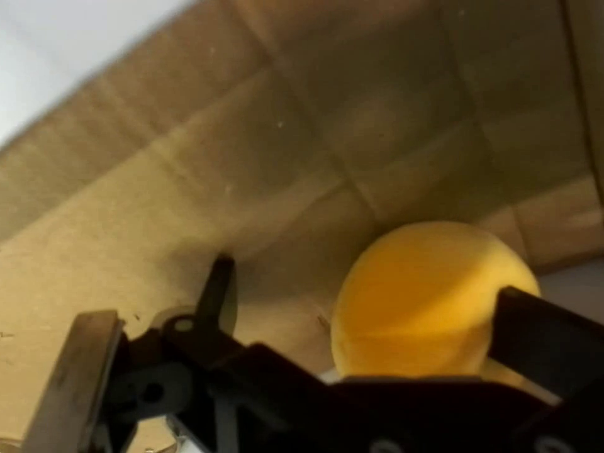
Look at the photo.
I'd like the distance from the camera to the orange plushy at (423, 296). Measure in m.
about 0.127 m
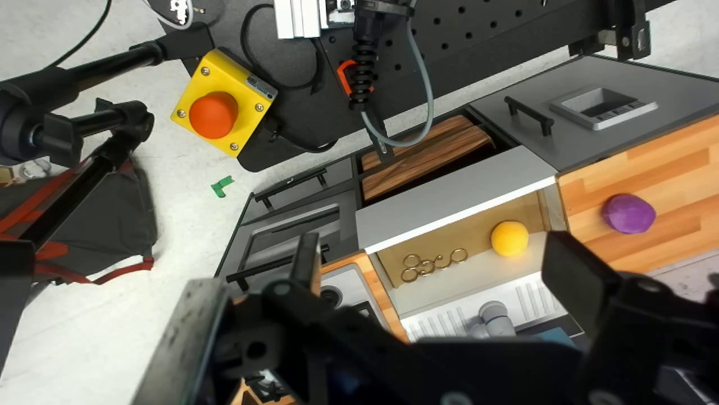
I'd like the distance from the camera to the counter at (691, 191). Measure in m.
about 0.661 m
